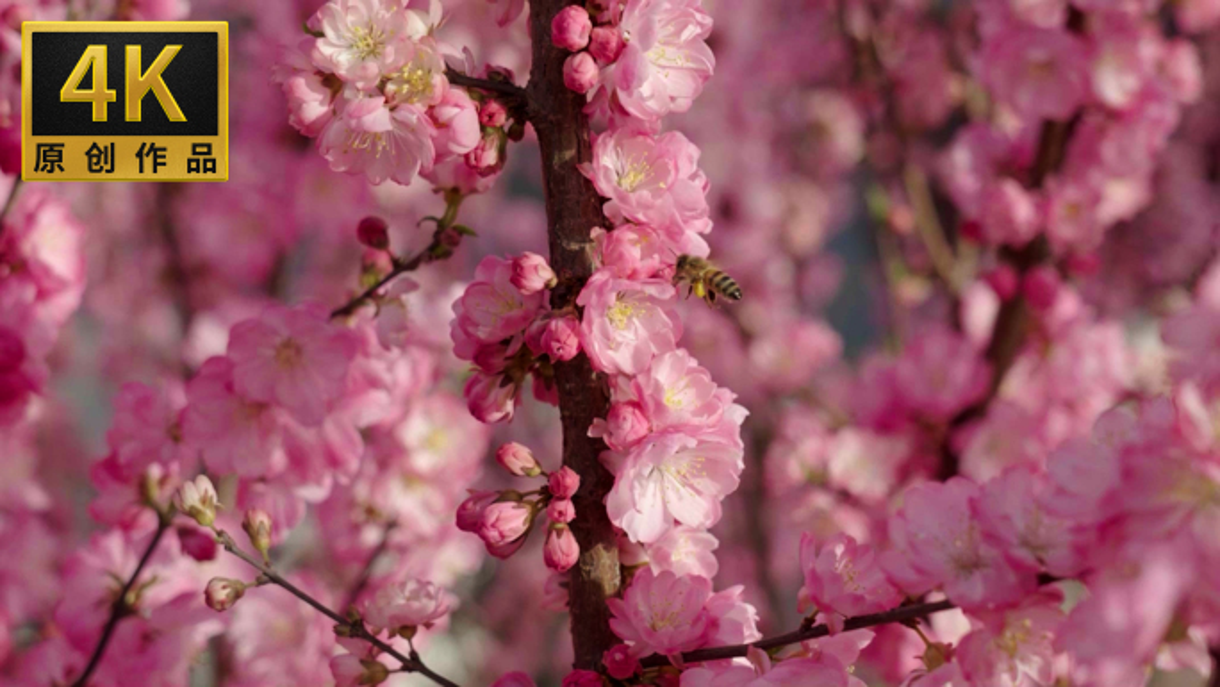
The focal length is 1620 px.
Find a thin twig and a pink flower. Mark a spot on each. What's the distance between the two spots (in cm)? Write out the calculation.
Thin twig: pixel (805, 636), depth: about 27.7 cm
Pink flower: pixel (949, 548), depth: about 27.4 cm
Gap across the image: about 2.8 cm
Depth gap = 27.7 - 27.4 = 0.3 cm
Straight-line distance = sqrt(gap across the image^2 + depth gap^2) = sqrt(2.8^2 + 0.3^2) = 2.8 cm
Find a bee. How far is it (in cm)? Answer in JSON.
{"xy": [705, 279], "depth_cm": 29.9}
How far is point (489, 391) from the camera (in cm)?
28.8
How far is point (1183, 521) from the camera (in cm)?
23.6
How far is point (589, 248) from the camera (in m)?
0.282
